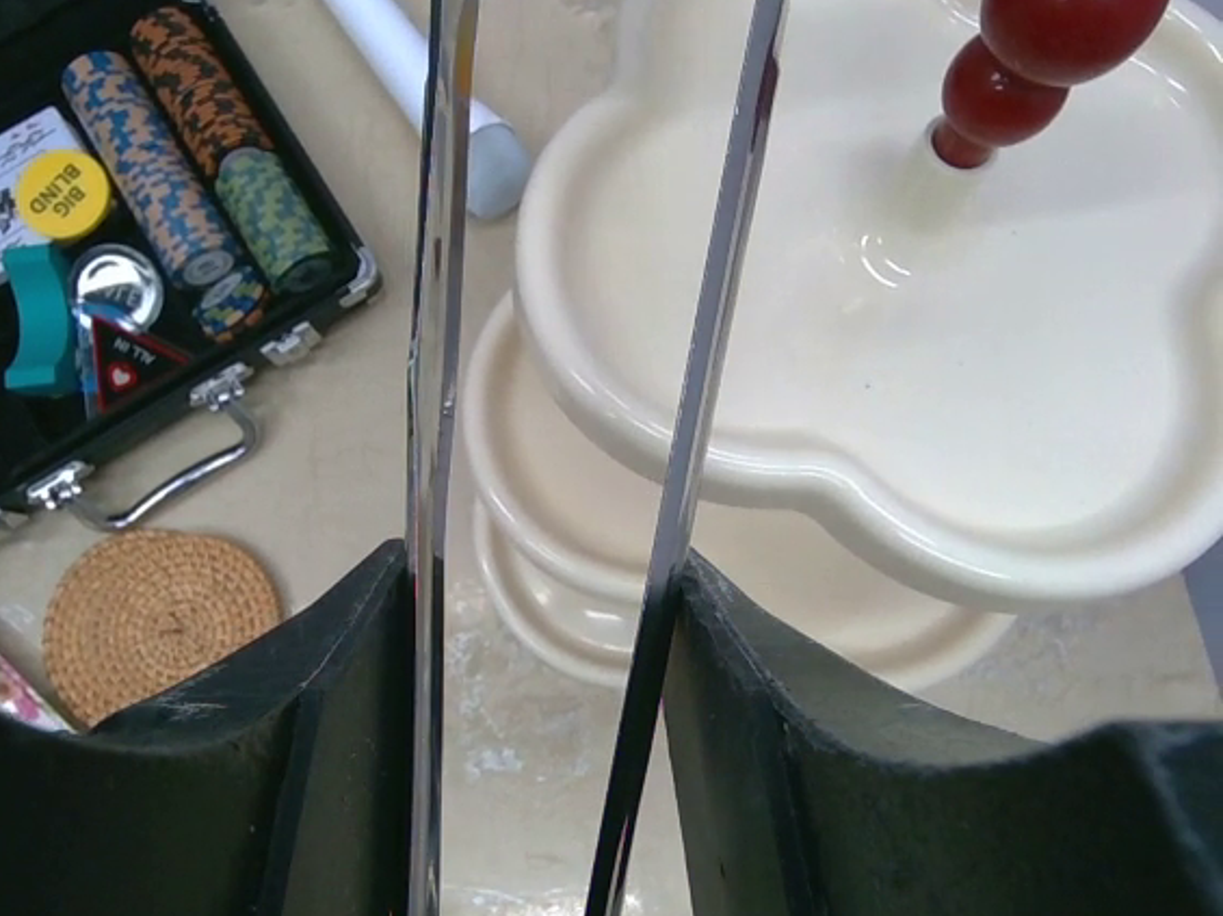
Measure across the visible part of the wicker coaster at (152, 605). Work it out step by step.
Actual span ≈ 12.0 cm
Edges: (47, 663), (246, 554)
Apparent span = √((246 − 47)² + (663 − 554)²) = 227 px
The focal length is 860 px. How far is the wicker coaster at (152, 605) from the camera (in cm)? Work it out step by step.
Distance = focal length × actual span / apparent span = 860 × 12.0 / 227 = 45.5 cm
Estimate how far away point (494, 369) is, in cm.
31.3
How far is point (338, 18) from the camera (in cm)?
48.2
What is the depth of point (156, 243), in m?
0.44
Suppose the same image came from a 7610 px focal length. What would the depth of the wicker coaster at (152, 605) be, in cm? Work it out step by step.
Distance = focal length × actual span / apparent span = 7610 × 12.0 / 227 = 402.3 cm
